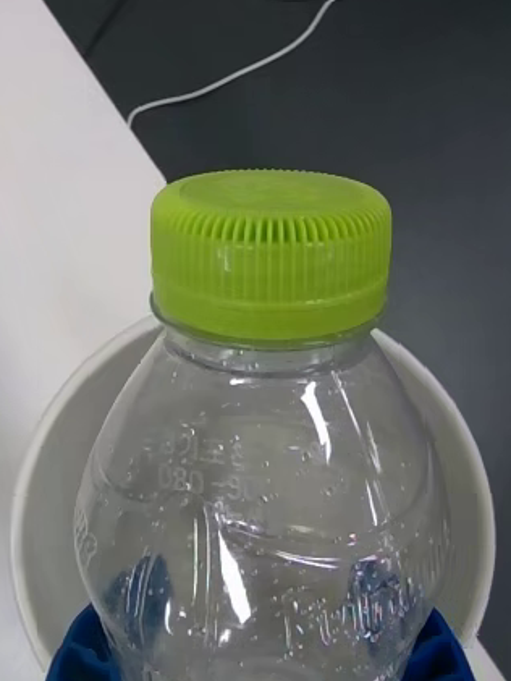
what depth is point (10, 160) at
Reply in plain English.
From where the picture was taken, point (10, 160) is about 555 millimeters away.
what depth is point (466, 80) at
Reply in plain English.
From where the picture was taken, point (466, 80) is about 1442 millimeters away.
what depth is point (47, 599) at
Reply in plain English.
From where the picture was taken, point (47, 599) is about 269 millimeters away.
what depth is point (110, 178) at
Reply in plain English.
From where the picture was taken, point (110, 178) is about 553 millimeters away.
